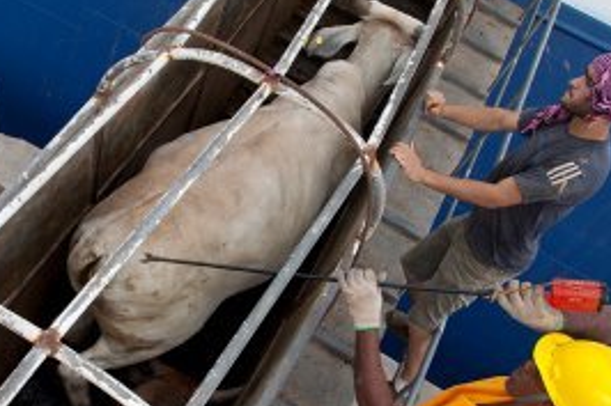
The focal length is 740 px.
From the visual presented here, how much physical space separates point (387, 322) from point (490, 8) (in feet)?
9.08

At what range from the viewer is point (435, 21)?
3856 mm

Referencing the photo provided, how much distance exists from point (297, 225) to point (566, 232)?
416 centimetres

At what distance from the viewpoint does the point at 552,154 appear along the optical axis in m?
3.61

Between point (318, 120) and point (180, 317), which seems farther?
point (318, 120)

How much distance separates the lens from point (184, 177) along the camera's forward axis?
2.50 m

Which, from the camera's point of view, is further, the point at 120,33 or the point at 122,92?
the point at 120,33

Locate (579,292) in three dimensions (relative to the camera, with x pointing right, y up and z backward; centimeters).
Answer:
(108, -37, -321)

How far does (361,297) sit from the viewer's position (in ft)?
8.85

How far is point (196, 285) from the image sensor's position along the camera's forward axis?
9.79ft

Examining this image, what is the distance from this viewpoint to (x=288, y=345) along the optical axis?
264 cm

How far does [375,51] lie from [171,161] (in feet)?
5.86

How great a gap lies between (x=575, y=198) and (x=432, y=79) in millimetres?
1011

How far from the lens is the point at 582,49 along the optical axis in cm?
639

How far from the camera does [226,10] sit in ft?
13.0

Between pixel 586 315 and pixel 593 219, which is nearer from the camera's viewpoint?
pixel 586 315

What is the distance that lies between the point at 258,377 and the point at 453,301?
5.72 ft

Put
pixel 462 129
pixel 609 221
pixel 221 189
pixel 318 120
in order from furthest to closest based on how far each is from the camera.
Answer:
pixel 609 221 → pixel 462 129 → pixel 318 120 → pixel 221 189

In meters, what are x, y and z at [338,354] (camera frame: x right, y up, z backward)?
(0.14, -0.70, -3.43)

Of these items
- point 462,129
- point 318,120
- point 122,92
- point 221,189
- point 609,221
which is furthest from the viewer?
point 609,221

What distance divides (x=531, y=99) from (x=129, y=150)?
4.20 meters

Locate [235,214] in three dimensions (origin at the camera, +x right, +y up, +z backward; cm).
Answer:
(-30, -5, -313)

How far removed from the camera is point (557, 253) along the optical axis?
280 inches
